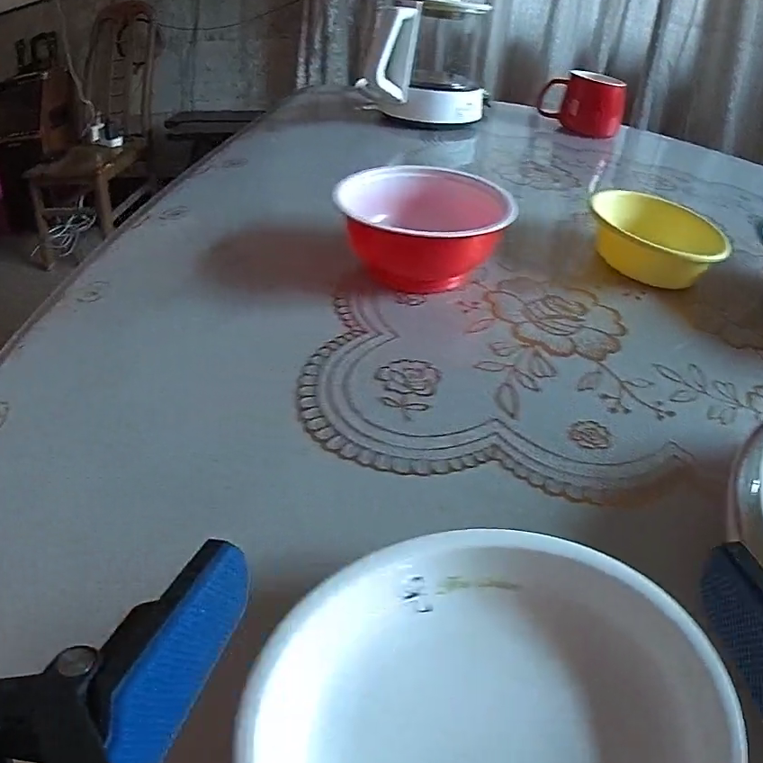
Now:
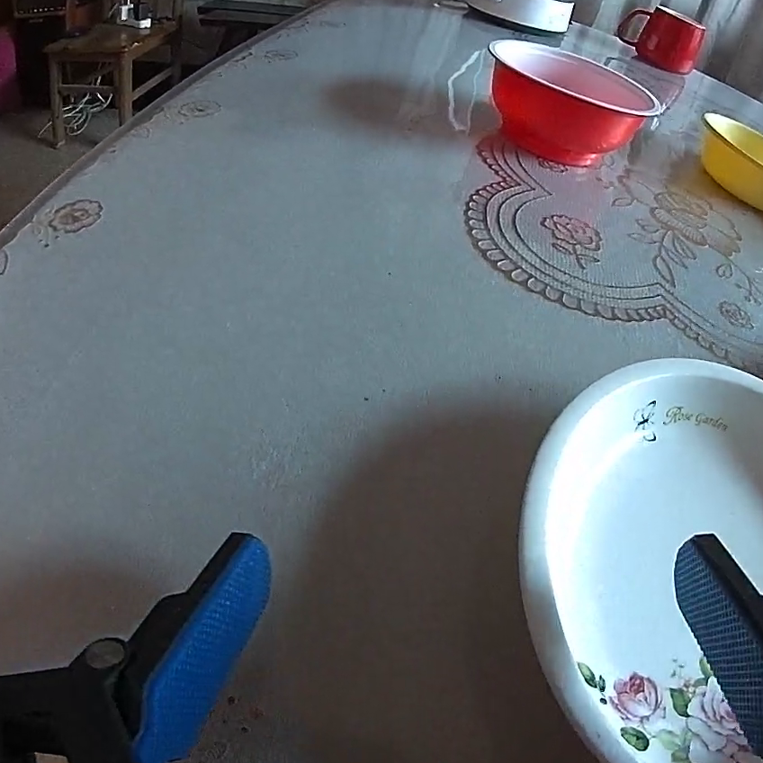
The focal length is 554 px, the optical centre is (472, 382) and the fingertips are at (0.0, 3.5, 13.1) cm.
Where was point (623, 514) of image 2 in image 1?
[383, 684]
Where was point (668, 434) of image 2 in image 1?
[445, 602]
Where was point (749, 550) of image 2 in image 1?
[534, 712]
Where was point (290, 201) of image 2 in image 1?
[150, 390]
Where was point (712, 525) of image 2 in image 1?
[490, 688]
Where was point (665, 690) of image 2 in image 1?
out of view
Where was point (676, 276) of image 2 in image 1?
[521, 405]
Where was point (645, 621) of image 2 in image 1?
out of view
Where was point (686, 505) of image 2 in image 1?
[462, 670]
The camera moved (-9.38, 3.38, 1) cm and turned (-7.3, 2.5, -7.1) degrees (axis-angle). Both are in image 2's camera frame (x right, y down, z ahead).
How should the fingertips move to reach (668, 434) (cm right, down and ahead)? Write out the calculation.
Same point in image 1: (445, 602)
Lens distortion: small
With the camera's turn undone = (445, 602) rotated by (7.3, -2.5, 7.1) degrees = (401, 518)
Parallax in x = 401 - 668 = -267 px
Pixels from centre = 401 - 472 = -71 px
Depth = (focal length × move right - pixels from centre × move ahead) / parallax = (554 × (-9.38) - (-71) × 1) / (-267) = (-5196.52 - (-71)) / (-267) = -5125.52 / (-267) = 19.2 cm
Right of the camera ≈ 7.2 cm
Down from the camera ≈ 1.9 cm
From the fingertips = (right, down, depth) - fingertips = (7.2, 1.9, 19.2) - (0.0, 3.5, 13.1) = (7.2, -1.6, 6.1) cm
Would the fingertips close on that exact spot? no
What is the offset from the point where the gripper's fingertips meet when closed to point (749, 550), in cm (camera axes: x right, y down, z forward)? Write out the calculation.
Same point in image 1: (534, 712)
Lens distortion: too large to triangulate
Depth by eye ≈ 16.5 cm
Right of the camera ≈ 9.4 cm
Down from the camera ≈ 5.7 cm
From the fingertips = (right, down, depth) - fingertips = (9.4, 5.7, 16.5) - (0.0, 3.5, 13.1) = (9.4, 2.2, 3.4) cm
Would the fingertips close on that exact spot? no
